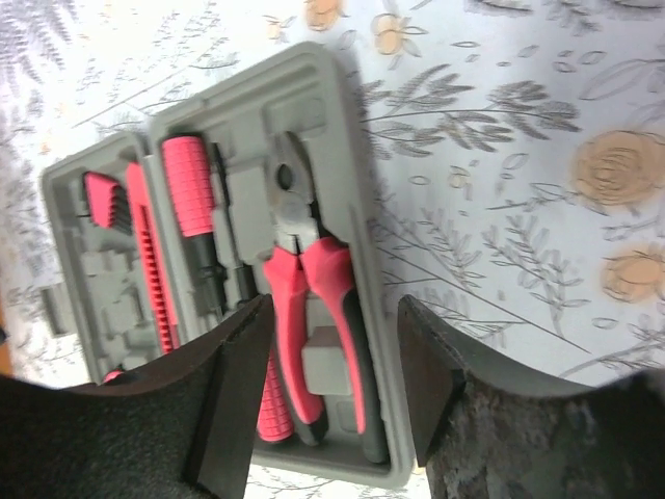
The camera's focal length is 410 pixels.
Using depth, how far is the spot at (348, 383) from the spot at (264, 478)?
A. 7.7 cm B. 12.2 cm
B
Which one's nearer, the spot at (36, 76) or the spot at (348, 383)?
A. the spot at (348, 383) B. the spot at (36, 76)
A
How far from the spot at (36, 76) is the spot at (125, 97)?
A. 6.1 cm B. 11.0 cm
B
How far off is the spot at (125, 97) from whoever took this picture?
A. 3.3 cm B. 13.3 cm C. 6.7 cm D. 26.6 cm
D
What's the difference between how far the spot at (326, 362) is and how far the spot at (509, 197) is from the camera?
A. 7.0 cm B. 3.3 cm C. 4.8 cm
B
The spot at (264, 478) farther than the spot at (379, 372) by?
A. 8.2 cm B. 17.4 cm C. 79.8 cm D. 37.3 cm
A
